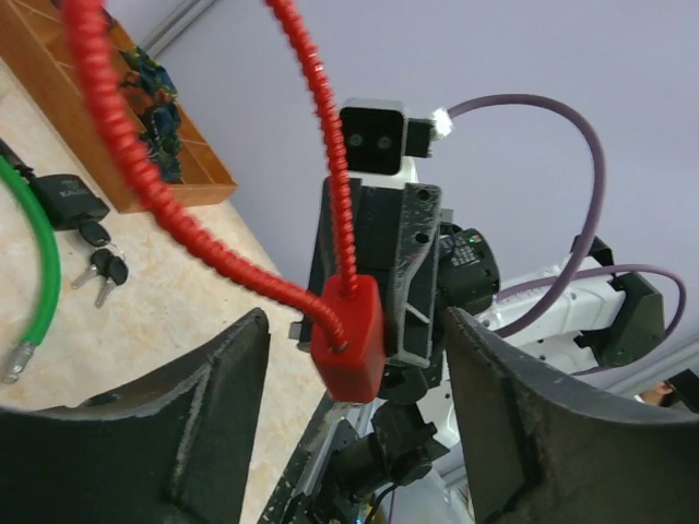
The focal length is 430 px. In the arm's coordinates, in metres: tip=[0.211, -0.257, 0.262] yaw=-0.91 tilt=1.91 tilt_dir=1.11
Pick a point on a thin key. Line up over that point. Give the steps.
Thin key: pixel (101, 259)
Spot straight below the gripper: (357, 317)
Offset right in the image ≈ -0.115 m
Offset up in the image ≈ 0.249 m
Image right, in the arm's axes = (cos(yaw), sin(yaw)) = (cos(-0.91), sin(-0.91)) = (0.614, -0.790)
Image up, in the arm's axes = (-sin(yaw), cos(yaw)) = (0.790, 0.614)
Move = offset right × image right + offset up × image up = -0.115 × (0.614, -0.790) + 0.249 × (0.790, 0.614) = (0.126, 0.244) m
Goal = tip + move = (0.211, -0.257) + (0.126, 0.244) = (0.337, -0.013) m
Length of the move = √(0.126² + 0.244²) = 0.275 m
Lined up to begin with (within 0.02 m)? 0.275 ≥ 0.02, so no
